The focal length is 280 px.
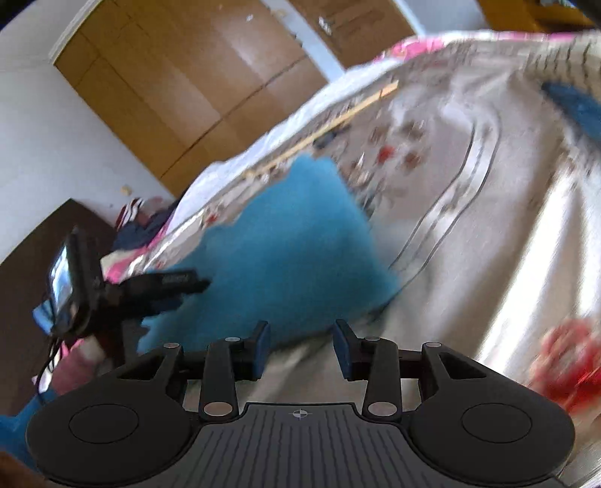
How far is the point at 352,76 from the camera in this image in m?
0.89

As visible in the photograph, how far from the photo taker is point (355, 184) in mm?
340

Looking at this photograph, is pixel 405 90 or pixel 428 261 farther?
pixel 405 90

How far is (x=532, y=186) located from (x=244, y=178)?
70.3 centimetres

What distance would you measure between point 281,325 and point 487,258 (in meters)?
0.17

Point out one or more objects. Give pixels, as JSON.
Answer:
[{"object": "garment", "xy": [286, 248]}]

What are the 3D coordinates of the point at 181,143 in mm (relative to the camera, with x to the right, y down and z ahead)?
(-1020, -997, 2096)

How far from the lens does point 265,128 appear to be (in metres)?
2.09

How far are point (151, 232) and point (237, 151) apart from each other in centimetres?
127.2

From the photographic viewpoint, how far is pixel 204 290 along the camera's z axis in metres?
0.29

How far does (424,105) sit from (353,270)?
0.30 metres

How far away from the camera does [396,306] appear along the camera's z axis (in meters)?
0.19

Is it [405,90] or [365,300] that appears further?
[405,90]

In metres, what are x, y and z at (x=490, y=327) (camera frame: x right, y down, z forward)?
(0.097, 0.035, 0.117)

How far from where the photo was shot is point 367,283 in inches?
7.99

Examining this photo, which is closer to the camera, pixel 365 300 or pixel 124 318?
pixel 365 300

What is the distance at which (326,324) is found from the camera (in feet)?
0.69

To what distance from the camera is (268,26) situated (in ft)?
5.22
